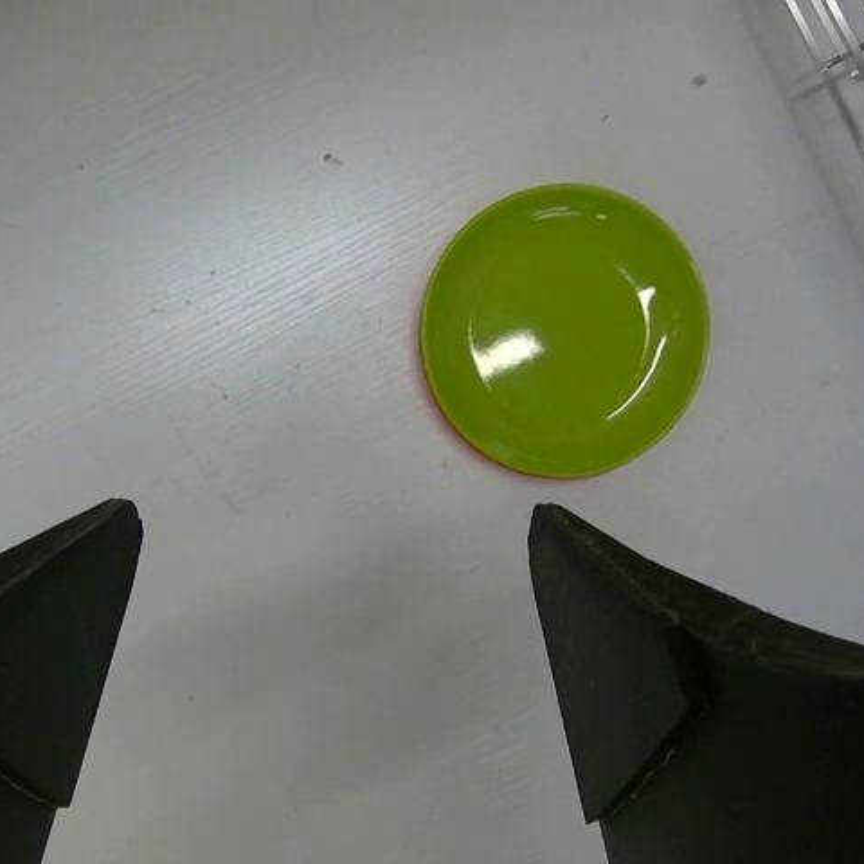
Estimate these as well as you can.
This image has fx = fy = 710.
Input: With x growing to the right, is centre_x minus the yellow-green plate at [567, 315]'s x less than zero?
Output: Yes.
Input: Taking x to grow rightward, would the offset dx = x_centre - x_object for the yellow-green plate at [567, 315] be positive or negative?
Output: Negative.
